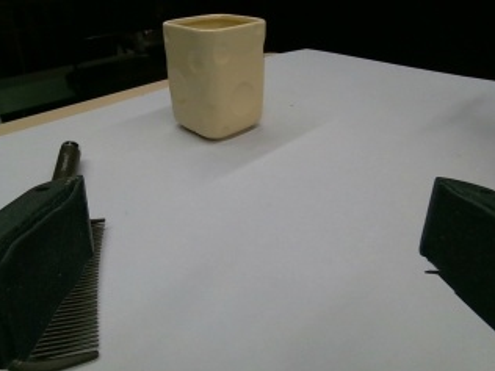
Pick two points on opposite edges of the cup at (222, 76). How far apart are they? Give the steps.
Real size ≈ 9.7 cm
Endpoints: (168, 76), (262, 76)
Size in the image = 262 − 168 = 94 px
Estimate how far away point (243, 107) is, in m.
0.35
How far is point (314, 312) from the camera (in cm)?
18.6
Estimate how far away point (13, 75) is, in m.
1.48
